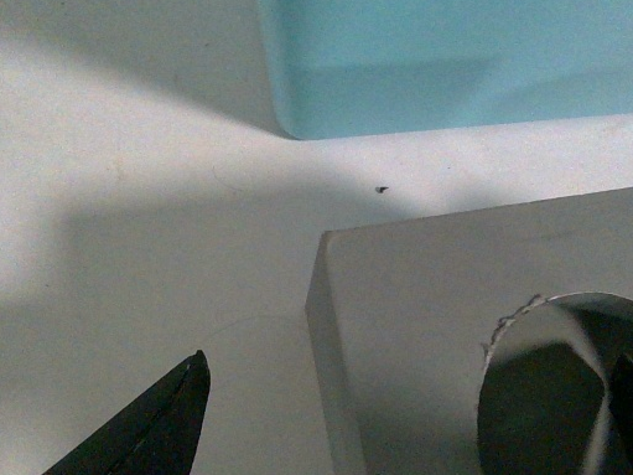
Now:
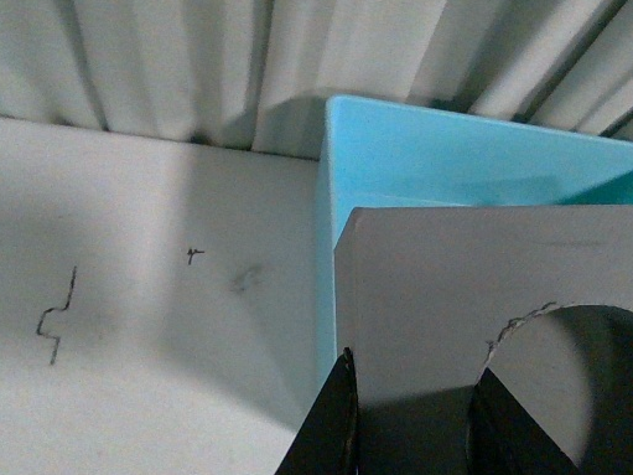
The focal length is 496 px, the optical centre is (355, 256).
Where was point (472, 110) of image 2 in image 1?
out of view
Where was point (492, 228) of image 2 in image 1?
moved
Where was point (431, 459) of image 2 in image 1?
moved
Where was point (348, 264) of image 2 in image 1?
moved
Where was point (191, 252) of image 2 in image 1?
out of view
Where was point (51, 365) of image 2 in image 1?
out of view
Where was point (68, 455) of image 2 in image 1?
out of view
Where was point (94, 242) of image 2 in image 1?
out of view
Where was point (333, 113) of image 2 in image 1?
out of view
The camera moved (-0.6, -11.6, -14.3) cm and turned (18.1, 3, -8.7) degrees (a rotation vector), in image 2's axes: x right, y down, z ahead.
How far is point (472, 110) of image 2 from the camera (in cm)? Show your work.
In image 1: out of view, so can't triangulate
Estimated depth ≈ 39.7 cm
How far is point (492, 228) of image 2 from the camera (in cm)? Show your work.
In image 1: it moved, so can't triangulate
Estimated depth ≈ 9.1 cm
